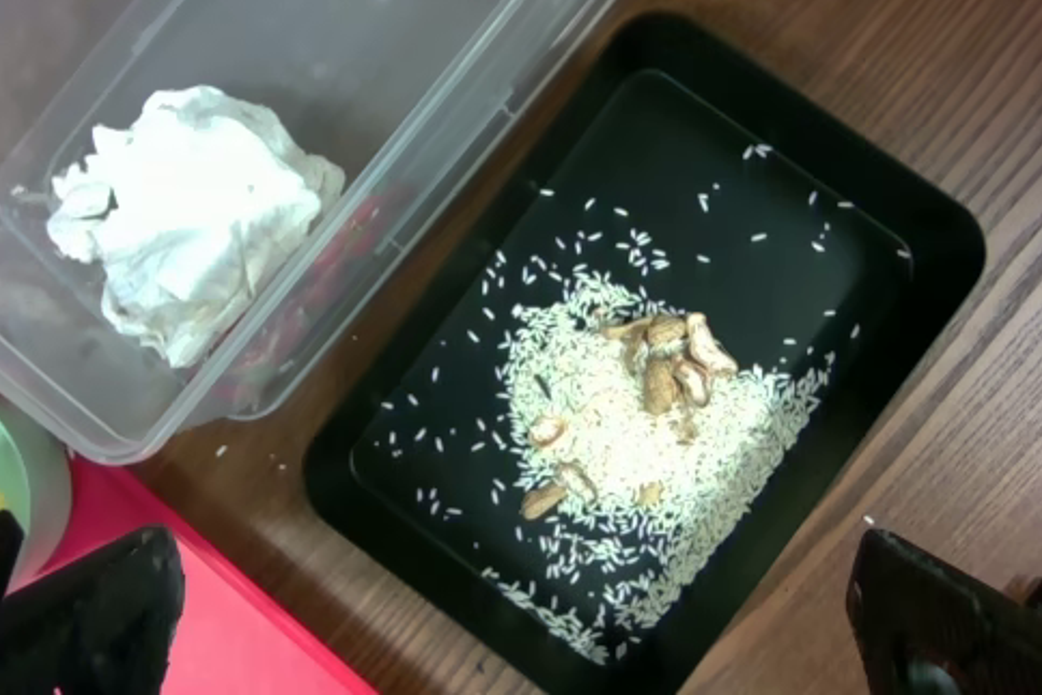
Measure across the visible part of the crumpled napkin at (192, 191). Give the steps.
Real size: about 11.8 cm
Endpoints: (100, 301), (264, 108)
Size in the image = sqrt((264 - 100)^2 + (301 - 108)^2) = 253 px
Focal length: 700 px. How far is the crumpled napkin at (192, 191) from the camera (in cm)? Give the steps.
Distance from the camera = focal length * real size / size in the image = 700 * 11.8 / 253 = 32.6 cm
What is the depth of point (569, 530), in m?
0.328
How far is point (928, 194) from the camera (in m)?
0.293
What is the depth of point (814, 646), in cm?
32.3
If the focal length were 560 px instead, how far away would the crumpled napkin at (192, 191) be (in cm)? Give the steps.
Distance from the camera = focal length * real size / size in the image = 560 * 11.8 / 253 = 26.1 cm
